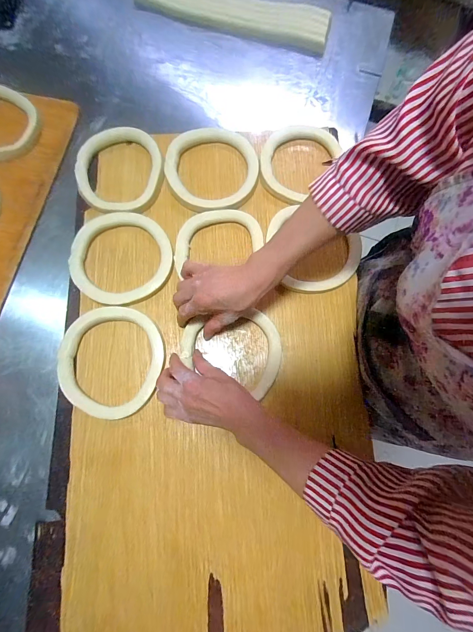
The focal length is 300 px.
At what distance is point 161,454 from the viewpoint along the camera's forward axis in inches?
16.80

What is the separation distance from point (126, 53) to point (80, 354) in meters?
0.63

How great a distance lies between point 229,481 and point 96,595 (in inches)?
8.47

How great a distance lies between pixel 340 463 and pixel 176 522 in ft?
0.82

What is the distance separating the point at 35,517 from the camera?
15.95 inches

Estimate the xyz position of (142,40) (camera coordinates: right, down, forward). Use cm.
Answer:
(-19.8, -57.9, 62.8)

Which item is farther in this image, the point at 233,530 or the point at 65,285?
the point at 65,285

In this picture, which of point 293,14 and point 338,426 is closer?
point 338,426

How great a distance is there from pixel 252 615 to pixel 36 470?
34.4 cm

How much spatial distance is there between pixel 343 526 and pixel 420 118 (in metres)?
0.35

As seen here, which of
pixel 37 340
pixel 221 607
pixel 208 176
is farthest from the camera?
pixel 208 176

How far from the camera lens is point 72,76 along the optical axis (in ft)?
1.94

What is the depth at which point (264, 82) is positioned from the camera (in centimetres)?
61.2

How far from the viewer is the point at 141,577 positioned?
385 mm

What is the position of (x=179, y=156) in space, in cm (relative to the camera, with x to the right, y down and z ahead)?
(-10.0, -28.2, 52.8)

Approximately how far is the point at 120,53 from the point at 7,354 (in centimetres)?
63.2

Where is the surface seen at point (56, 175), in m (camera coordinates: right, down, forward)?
(-0.326, -0.253, 0.540)

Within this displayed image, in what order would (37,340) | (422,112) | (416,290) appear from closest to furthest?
(416,290) < (422,112) < (37,340)

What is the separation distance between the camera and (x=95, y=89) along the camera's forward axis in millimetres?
590

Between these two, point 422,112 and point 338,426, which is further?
point 338,426

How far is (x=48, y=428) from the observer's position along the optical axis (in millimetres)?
444

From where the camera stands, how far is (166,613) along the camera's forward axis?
37.7cm

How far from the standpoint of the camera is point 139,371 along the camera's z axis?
45.8 centimetres
